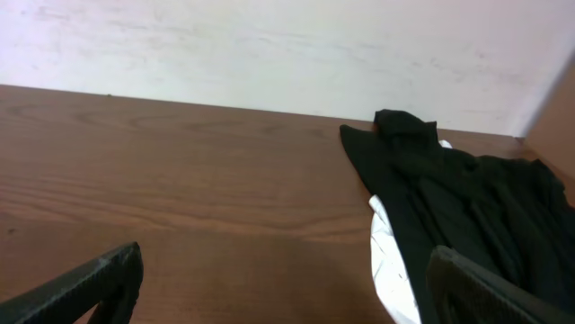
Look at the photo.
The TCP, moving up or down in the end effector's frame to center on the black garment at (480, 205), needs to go 12.0 centimeters down.
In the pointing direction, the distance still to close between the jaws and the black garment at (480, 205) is 22.0 centimeters.
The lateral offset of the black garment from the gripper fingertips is 23.0 centimeters to the right.
